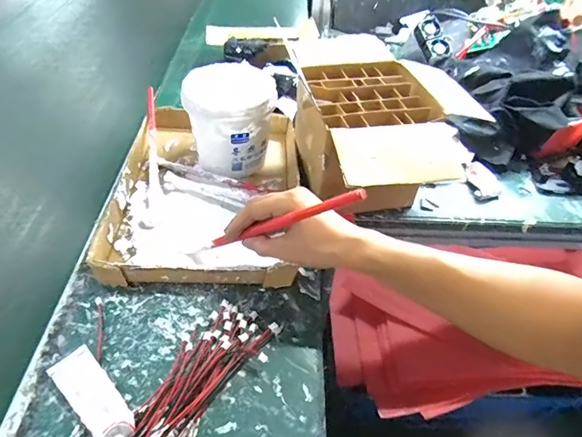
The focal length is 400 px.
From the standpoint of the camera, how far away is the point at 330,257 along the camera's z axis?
1.222 feet

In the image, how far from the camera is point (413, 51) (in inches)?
34.90

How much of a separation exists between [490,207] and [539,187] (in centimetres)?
9.7

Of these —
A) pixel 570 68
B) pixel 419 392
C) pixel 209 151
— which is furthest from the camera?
pixel 419 392

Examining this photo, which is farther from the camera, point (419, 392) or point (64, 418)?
point (419, 392)

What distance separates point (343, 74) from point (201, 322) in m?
0.36

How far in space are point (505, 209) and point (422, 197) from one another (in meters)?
0.12

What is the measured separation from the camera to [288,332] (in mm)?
422

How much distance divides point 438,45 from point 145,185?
0.58 metres

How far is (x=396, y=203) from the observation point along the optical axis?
55.0 centimetres

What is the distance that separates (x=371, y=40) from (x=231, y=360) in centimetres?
50.4

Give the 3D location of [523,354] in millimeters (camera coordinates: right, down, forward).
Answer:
(215, 126, 368)

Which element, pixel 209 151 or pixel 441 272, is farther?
pixel 209 151

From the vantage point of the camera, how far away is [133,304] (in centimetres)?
43.5

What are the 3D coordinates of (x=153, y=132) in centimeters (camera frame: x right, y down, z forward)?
(-20.9, -13.1, 60.4)

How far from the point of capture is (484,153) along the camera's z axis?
61.2cm

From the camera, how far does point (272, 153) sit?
2.092 ft

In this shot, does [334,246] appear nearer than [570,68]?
Yes

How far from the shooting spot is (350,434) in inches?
40.68

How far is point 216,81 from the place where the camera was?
53.4cm

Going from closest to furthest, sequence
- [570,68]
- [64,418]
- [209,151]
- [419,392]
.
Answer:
[64,418] < [209,151] < [570,68] < [419,392]

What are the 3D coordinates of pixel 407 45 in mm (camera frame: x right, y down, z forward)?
(263, -389, 896)

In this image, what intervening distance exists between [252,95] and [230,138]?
0.06 metres
